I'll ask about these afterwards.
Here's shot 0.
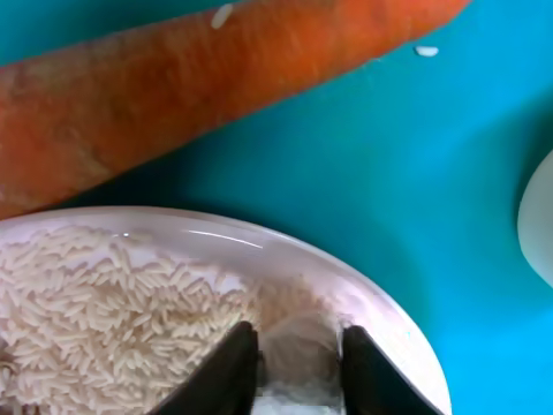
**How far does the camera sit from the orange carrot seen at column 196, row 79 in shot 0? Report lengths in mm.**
72

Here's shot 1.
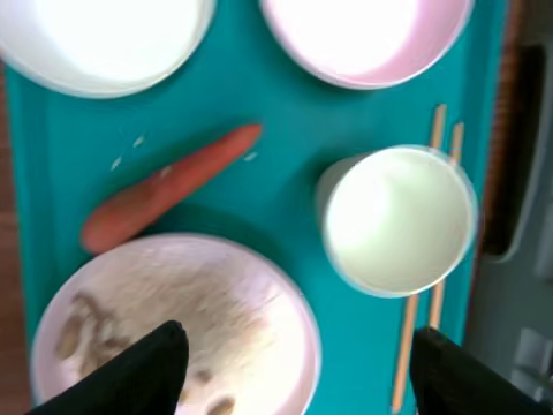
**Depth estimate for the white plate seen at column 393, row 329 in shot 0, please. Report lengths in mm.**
103

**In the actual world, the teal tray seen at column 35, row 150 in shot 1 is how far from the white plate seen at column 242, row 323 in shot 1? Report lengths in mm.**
173

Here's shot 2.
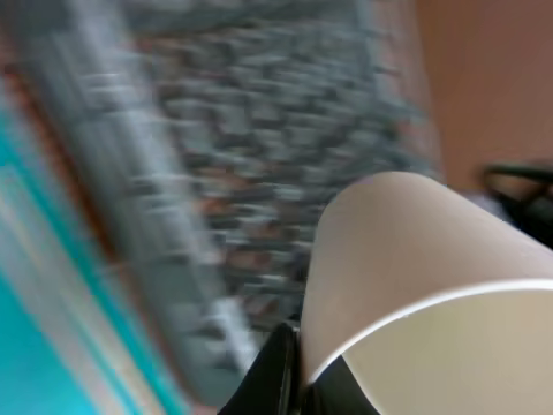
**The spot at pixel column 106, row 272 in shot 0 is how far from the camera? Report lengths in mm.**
104

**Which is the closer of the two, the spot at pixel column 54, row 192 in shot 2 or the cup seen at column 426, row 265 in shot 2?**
cup seen at column 426, row 265 in shot 2

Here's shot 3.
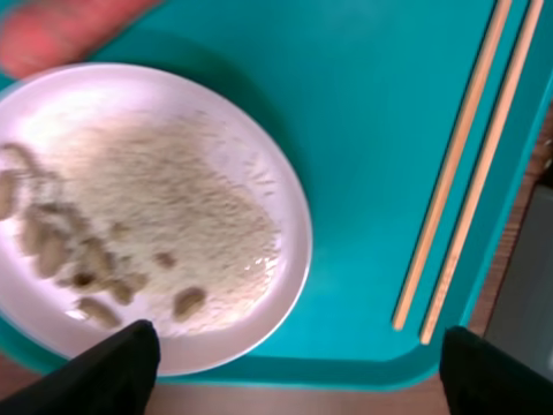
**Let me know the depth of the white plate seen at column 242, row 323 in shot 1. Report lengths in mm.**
261

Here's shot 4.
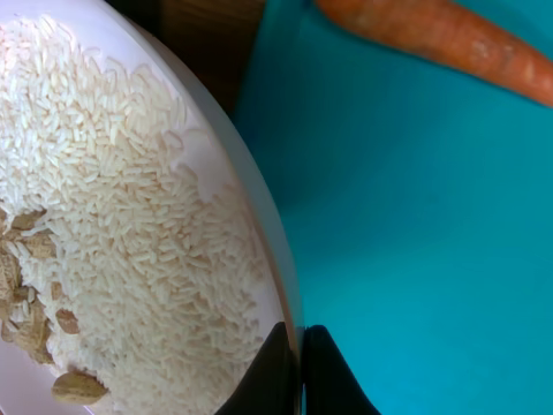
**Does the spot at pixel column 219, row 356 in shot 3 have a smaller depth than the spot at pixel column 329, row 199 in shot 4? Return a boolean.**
False

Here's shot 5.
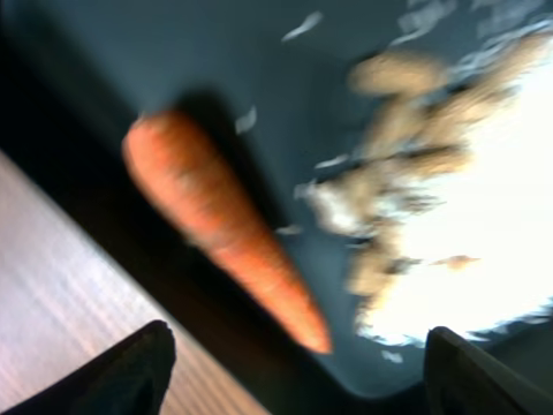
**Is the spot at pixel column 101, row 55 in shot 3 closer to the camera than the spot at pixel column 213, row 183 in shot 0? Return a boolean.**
False

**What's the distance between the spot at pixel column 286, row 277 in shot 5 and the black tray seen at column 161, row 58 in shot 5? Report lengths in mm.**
101

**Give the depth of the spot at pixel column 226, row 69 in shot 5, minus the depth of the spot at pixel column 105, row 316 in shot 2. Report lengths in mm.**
-153

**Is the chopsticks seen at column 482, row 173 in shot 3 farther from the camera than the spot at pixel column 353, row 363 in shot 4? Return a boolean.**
False

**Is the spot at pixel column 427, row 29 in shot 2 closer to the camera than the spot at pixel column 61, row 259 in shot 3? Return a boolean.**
False

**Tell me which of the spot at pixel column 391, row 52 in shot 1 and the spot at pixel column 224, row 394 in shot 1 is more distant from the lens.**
spot at pixel column 224, row 394 in shot 1

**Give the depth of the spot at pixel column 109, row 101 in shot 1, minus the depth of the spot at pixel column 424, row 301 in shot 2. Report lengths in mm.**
177

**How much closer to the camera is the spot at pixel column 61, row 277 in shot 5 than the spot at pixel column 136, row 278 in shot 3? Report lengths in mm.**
32

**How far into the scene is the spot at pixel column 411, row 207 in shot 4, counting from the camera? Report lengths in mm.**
197

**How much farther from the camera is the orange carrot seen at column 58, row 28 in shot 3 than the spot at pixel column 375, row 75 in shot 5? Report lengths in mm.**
27

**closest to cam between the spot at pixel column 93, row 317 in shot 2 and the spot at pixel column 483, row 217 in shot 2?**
spot at pixel column 483, row 217 in shot 2

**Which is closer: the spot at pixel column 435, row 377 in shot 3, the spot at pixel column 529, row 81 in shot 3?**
spot at pixel column 529, row 81 in shot 3

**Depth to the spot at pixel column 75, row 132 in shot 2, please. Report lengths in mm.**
242

